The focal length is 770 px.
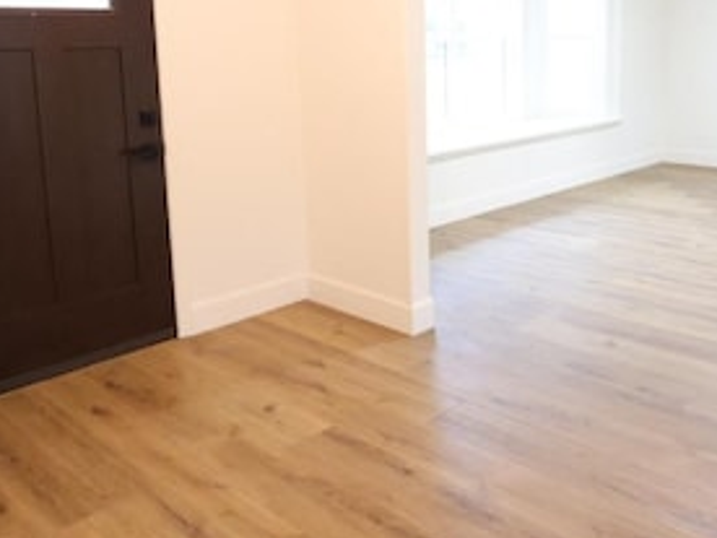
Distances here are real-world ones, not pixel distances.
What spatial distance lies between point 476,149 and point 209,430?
3.66 m

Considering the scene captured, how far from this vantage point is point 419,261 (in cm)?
374

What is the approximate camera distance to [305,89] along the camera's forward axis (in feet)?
13.0

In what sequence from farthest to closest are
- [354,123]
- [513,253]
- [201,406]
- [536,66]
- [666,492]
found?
[536,66], [513,253], [354,123], [201,406], [666,492]

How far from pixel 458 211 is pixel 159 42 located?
10.3 feet

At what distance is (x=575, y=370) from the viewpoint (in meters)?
3.33

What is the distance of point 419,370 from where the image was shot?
3.40 meters

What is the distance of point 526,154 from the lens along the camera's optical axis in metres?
6.49

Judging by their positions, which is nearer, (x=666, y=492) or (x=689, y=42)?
(x=666, y=492)

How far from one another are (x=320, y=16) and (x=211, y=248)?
1267 millimetres

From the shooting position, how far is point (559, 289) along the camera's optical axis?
4320mm

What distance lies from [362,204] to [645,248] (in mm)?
2210

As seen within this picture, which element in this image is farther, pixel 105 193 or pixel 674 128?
pixel 674 128

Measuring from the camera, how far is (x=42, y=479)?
272cm

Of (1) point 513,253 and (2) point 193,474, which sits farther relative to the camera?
(1) point 513,253

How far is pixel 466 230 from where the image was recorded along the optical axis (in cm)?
575

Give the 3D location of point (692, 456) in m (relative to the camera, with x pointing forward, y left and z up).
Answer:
(2.65, -1.13, -0.62)

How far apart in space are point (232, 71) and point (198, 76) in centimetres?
19

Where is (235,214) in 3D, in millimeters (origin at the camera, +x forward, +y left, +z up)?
(3902, 607, 289)

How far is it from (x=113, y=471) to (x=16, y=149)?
4.40 ft

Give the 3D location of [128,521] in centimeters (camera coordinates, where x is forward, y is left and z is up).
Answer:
(248, 68, -74)

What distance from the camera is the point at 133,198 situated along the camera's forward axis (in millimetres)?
3540

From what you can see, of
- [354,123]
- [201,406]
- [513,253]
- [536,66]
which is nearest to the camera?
[201,406]
